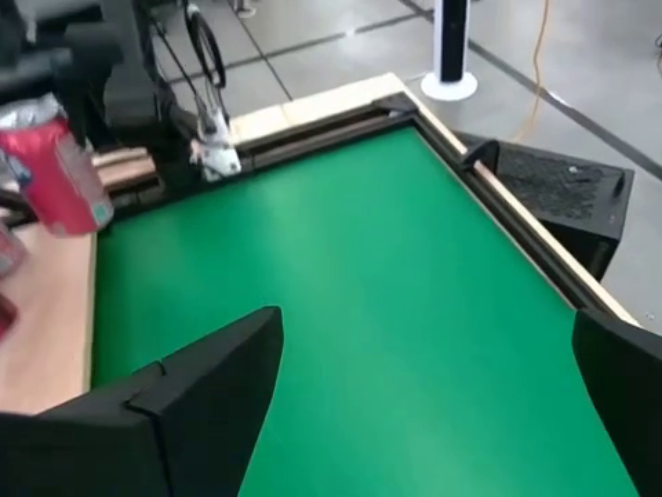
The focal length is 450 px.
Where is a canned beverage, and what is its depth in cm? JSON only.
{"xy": [42, 153], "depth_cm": 39.4}
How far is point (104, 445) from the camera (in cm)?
4.9
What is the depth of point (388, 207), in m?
0.616
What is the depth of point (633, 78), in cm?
248.2
